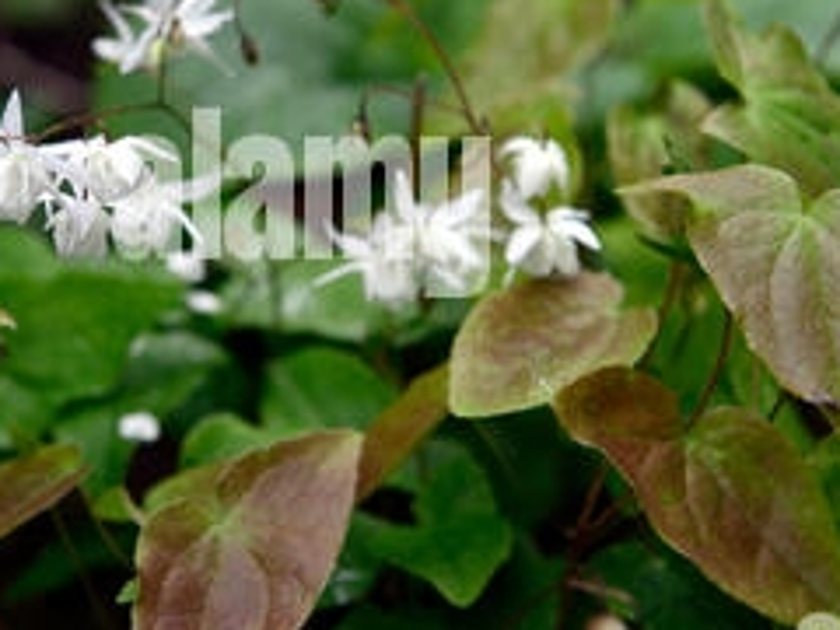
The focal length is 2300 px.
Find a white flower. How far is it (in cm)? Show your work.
Position in the image: (418, 246)
Edges: (320, 281), (488, 229)
Apparent size = √((488 - 320)² + (281 - 229)²) = 176 px
True size ≈ 2.7 cm
Distance = focal length × true size / apparent size = 2300 × 2.7 / 176 = 35.3 cm
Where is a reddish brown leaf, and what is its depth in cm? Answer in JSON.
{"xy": [236, 572], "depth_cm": 32.8}
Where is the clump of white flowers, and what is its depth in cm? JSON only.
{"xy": [82, 187], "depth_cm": 32.8}
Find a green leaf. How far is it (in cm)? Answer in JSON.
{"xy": [726, 498], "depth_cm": 33.1}
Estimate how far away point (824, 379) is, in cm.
30.9
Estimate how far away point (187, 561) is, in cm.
33.0
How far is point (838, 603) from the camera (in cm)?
32.6
